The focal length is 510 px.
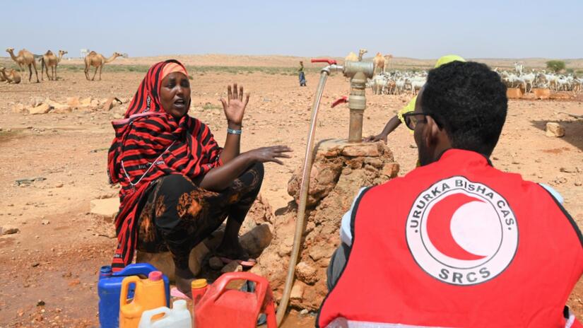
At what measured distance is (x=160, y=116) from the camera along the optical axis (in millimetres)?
3227

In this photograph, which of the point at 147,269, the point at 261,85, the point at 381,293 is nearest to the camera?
the point at 381,293

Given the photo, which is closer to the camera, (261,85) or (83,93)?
(83,93)

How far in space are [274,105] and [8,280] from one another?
395 inches

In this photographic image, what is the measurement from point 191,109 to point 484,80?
11.3 m

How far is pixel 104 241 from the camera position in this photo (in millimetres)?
4297

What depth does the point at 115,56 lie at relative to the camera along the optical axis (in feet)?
97.6

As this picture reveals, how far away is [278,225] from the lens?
10.9 ft

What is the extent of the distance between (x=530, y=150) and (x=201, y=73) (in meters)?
30.3

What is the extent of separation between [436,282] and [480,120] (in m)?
0.50

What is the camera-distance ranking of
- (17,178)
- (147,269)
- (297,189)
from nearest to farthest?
(147,269), (297,189), (17,178)

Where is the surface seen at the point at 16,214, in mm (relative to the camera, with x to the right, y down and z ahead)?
(-2635, 484, 4906)

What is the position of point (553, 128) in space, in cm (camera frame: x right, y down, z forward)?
(436, -59, 851)

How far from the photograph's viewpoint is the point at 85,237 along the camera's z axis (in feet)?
14.2

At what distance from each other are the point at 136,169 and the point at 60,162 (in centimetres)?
452

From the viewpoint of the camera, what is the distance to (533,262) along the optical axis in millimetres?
1258

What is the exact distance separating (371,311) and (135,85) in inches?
937

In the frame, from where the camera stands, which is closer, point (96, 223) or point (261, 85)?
point (96, 223)

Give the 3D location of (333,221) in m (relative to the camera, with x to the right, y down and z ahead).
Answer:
(0.24, 0.34, 2.98)

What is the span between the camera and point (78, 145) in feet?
27.3

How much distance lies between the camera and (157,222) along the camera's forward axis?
302 centimetres

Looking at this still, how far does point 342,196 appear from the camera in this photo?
3002 mm

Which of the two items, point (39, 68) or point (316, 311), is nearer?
point (316, 311)
